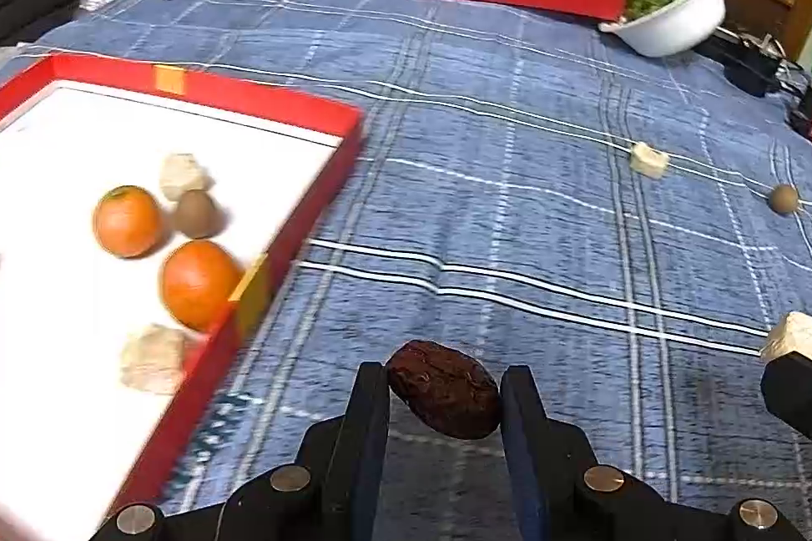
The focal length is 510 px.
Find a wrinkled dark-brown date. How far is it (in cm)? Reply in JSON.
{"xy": [441, 386], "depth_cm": 11.4}
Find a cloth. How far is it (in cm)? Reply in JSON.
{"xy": [493, 224], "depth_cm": 25.5}
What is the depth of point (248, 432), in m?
0.16
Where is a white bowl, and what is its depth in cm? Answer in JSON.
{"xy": [688, 21], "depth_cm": 39.3}
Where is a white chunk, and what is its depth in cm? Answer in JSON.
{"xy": [804, 334], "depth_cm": 12.1}
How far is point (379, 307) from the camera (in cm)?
21.0
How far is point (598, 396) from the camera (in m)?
0.19
